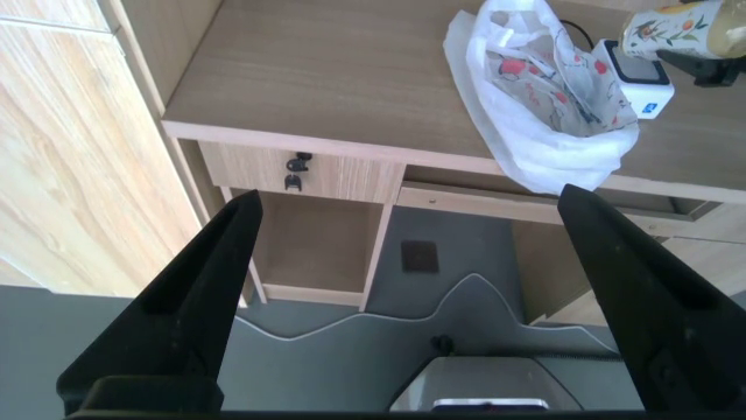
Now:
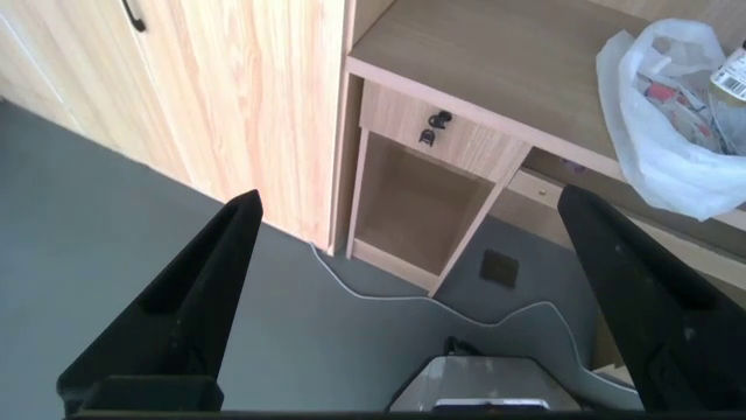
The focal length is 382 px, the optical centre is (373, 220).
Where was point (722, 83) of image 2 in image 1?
[563, 47]
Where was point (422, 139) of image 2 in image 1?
[288, 185]
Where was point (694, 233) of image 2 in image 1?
hidden
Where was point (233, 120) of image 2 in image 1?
[58, 215]
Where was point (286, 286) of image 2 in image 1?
hidden
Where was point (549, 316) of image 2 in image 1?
[477, 287]
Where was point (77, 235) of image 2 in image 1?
out of view
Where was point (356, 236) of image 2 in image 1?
[263, 281]
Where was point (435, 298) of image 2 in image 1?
[367, 311]
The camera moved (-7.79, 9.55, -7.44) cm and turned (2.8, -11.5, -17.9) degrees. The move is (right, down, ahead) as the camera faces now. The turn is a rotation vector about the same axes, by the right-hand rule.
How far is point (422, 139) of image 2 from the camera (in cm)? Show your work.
In image 1: (288, 185)
Lens distortion: small
Without the rotation = (288, 185) rotated by (-2.8, 11.5, 17.9) degrees = (377, 192)
Shift in y = 192 - 139 = 53 px
Pixels from centre = 192 - 220 = -28 px
Depth = (focal length * move down - pixels from centre * move ahead) / shift = (382 * 9.55 - (-28) * (-7.44)) / 53 = (3648.1 - 208.32) / 53 = 3439.78 / 53 = 64.9 cm
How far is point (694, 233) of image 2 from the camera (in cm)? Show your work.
In image 1: hidden, so can't triangulate
Estimated depth ~ 62.6 cm
